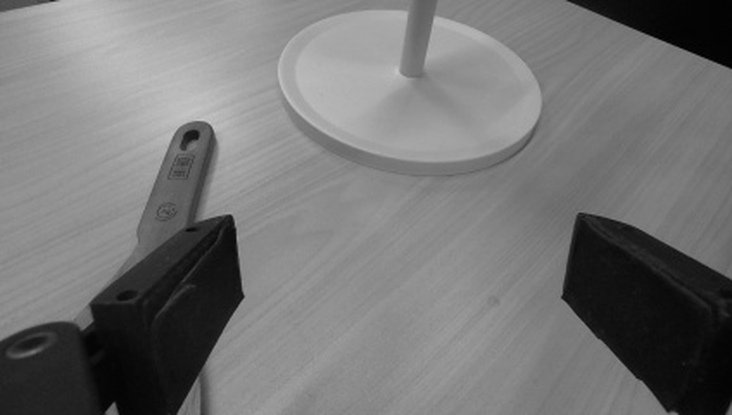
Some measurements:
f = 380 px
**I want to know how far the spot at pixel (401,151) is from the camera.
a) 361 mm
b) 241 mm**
b)

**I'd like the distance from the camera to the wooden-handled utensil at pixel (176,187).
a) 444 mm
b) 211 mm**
b)

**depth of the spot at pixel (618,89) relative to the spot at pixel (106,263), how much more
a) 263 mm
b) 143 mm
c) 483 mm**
b)

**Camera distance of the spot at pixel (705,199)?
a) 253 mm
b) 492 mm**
a)

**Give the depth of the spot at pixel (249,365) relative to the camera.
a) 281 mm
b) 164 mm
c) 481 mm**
b)

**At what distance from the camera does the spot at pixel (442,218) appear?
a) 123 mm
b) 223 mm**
b)

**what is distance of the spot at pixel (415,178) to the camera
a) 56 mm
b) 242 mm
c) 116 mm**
b)

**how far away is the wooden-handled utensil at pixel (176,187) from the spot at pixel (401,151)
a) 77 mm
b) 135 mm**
b)

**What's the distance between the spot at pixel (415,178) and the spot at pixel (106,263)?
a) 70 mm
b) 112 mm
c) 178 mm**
c)

